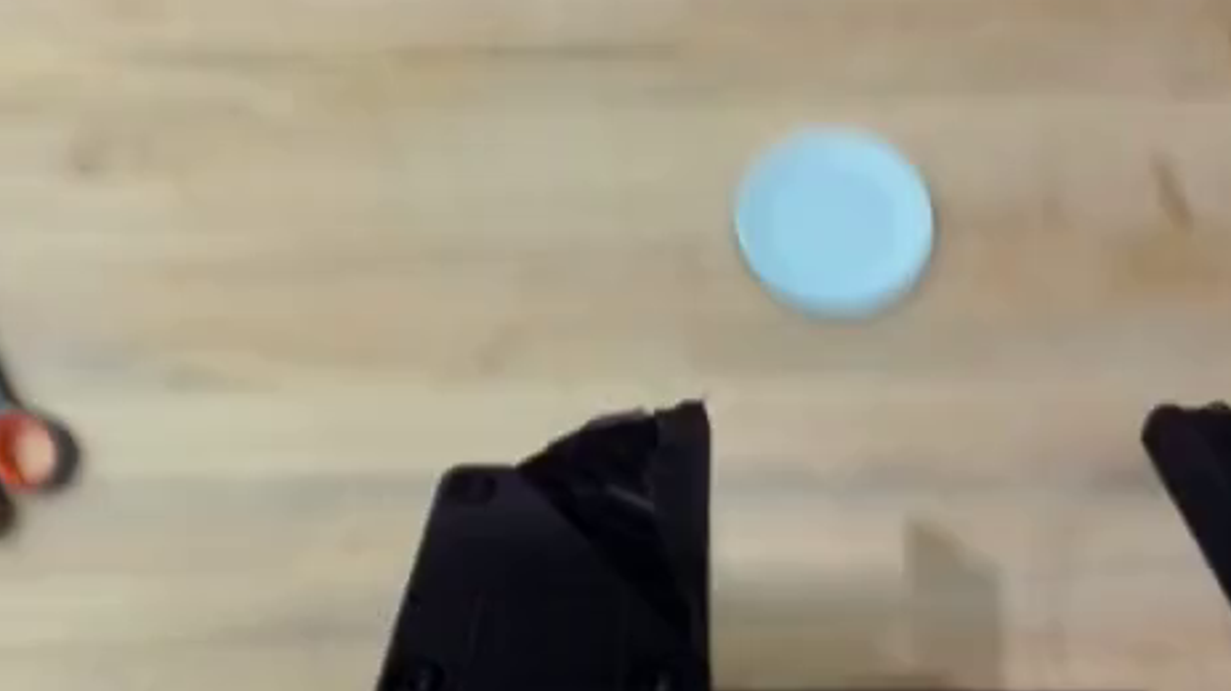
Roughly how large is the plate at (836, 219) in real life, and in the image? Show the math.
Physical size ≈ 11.7 cm
Edges: (735, 223), (934, 223)
Apparent size = 934 - 735 = 199 px
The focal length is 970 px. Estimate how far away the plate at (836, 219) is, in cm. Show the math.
Distance from the camera = focal length * physical size / apparent size = 970 * 11.7 / 199 = 57.0 cm
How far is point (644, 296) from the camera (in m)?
0.564
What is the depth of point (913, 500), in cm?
53.1
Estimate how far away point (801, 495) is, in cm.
53.3
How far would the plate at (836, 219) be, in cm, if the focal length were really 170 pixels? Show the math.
Distance from the camera = focal length * physical size / apparent size = 170 * 11.7 / 199 = 10.0 cm
